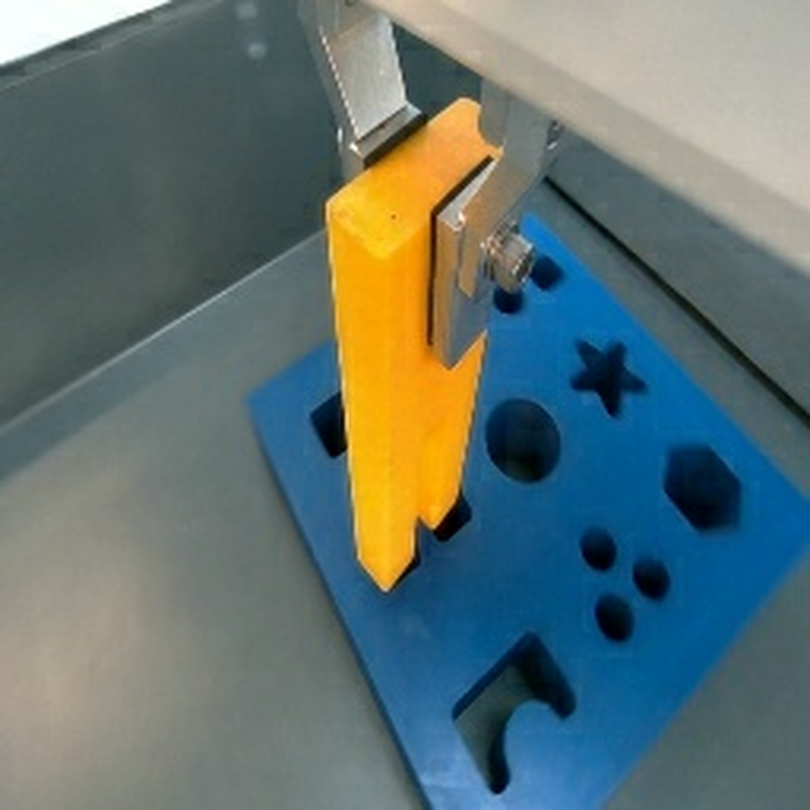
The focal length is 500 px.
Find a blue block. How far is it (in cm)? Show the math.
Location: (612, 533)
Endpoints: (352, 645), (719, 414)
Apparent span = sqrt((719 - 352)**2 + (645 - 414)**2) = 434 px
Real span ~ 22.9 cm
Distance = focal length * real span / apparent span = 500 * 22.9 / 434 = 26.4 cm
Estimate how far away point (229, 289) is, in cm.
40.3
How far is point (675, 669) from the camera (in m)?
0.225
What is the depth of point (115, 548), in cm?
30.5
